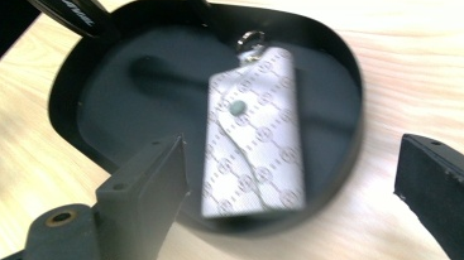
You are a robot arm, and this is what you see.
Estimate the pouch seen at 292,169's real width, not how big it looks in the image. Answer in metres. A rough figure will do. 0.06
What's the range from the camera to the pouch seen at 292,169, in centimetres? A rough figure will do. 15
